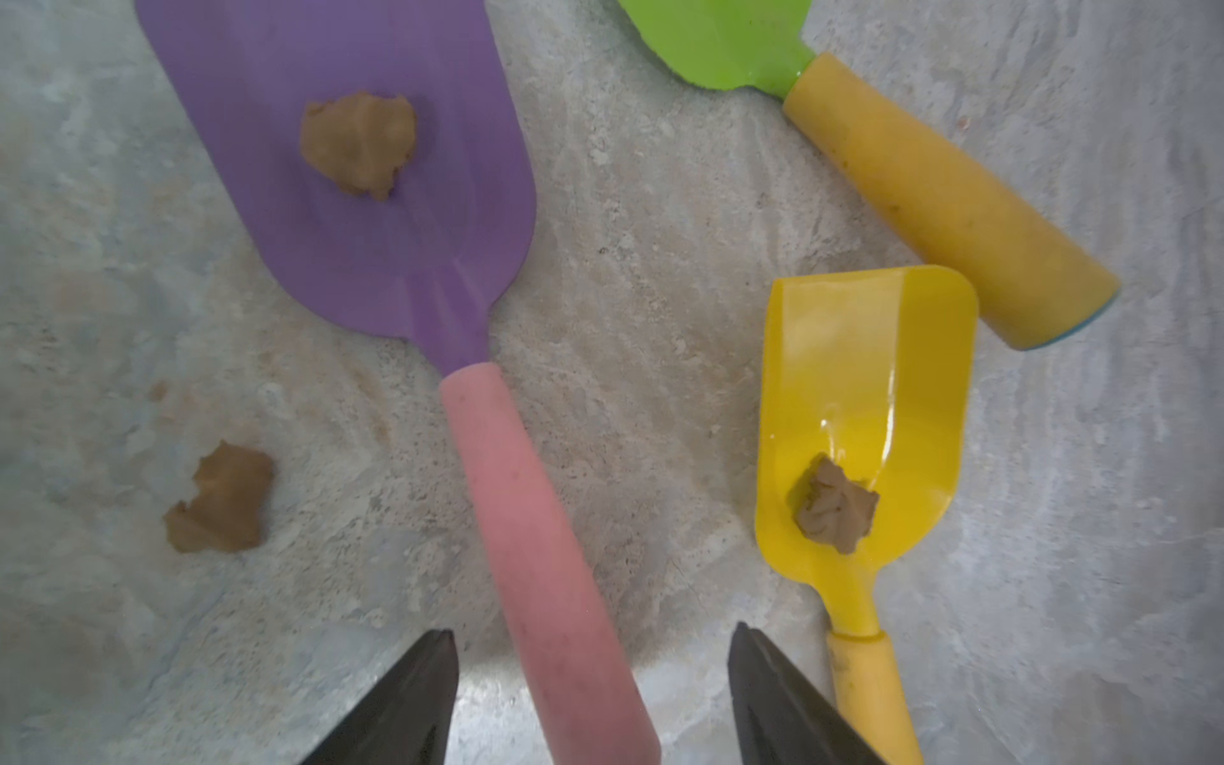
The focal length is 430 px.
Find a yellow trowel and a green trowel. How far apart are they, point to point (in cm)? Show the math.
Yellow trowel: at (869, 336), depth ≈ 12.5 cm
Green trowel: at (728, 43), depth ≈ 13.2 cm
Difference across the image ≈ 9.4 cm
Depth difference = 13.2 - 12.5 = 0.7 cm
Distance = sqrt(difference across the image^2 + depth difference^2) = sqrt(9.4^2 + 0.7^2) = 9.4 cm
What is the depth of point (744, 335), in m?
0.14
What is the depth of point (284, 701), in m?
0.11
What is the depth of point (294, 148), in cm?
10.8
